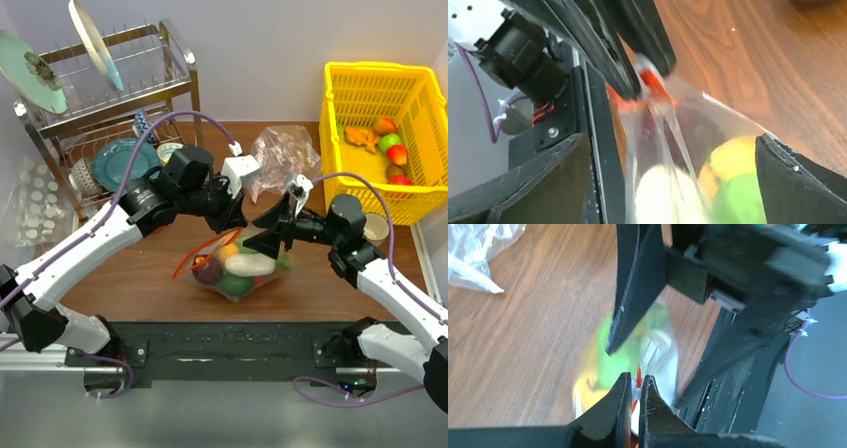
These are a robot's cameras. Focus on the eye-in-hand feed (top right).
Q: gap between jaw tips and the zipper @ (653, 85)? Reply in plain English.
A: The zipper @ (653, 85) lies roughly 3.0 cm from the fingertips.
